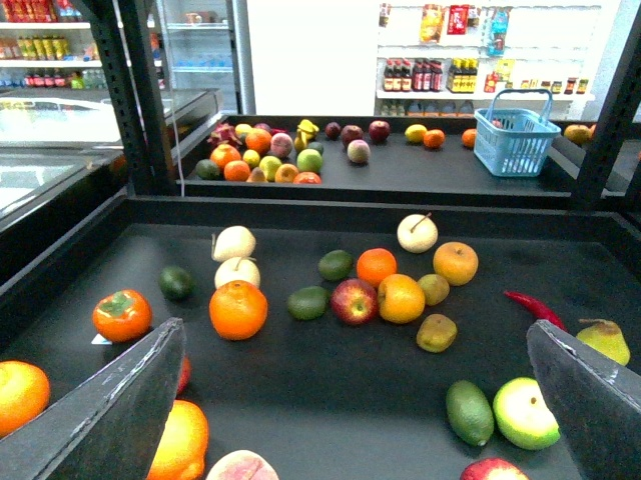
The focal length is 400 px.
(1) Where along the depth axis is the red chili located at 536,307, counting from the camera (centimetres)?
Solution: About 73.6 cm
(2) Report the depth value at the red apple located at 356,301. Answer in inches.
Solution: About 27.1 in
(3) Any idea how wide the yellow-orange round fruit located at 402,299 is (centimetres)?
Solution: About 8.3 cm
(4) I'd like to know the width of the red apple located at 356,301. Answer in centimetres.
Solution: About 8.1 cm
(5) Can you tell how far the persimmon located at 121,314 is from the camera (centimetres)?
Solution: About 64.5 cm
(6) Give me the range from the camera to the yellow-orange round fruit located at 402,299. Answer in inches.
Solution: About 27.2 in
